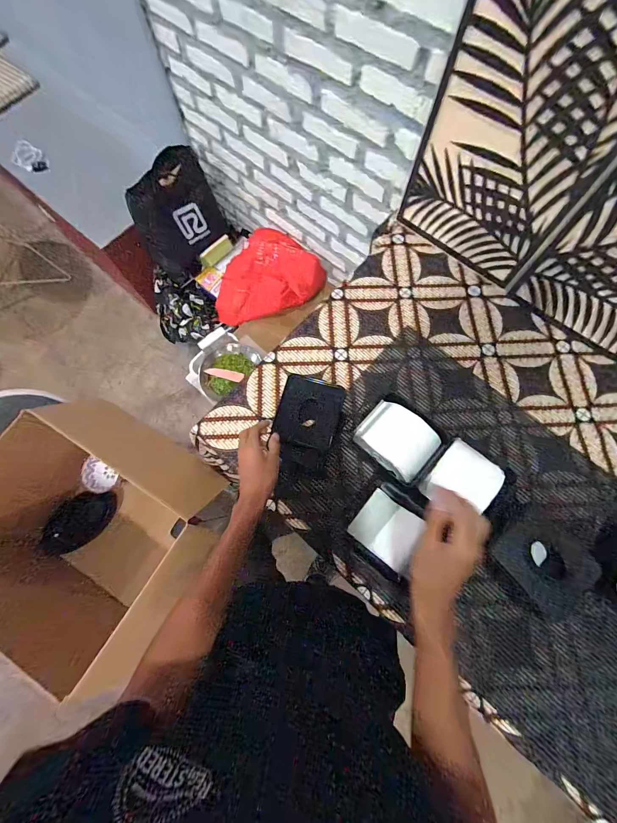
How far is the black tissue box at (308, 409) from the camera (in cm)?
61.3
